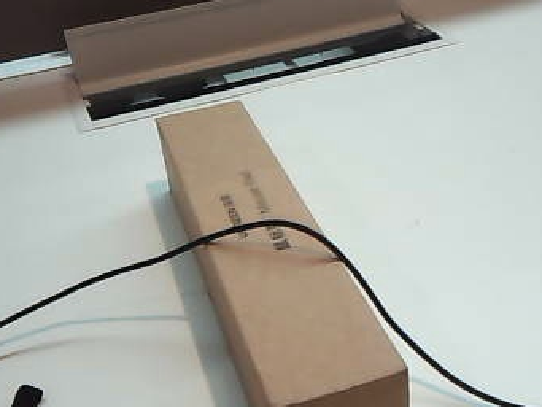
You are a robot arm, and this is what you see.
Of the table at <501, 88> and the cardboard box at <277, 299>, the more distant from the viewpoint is the table.
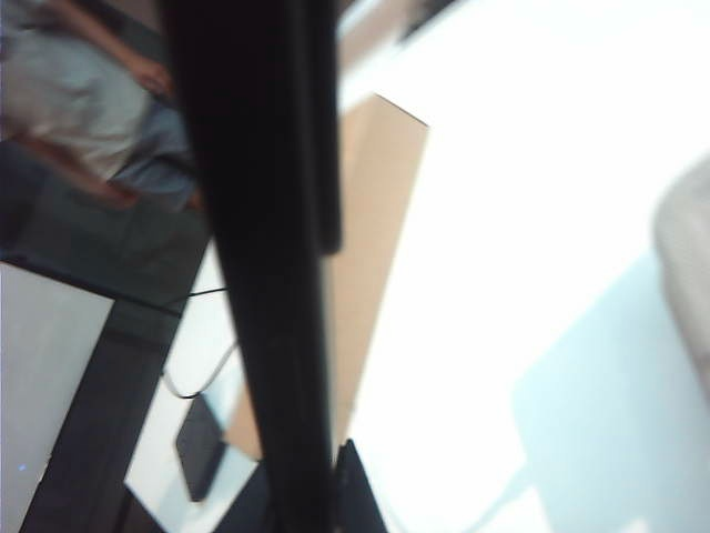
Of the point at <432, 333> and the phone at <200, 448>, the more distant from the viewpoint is the phone at <200, 448>.
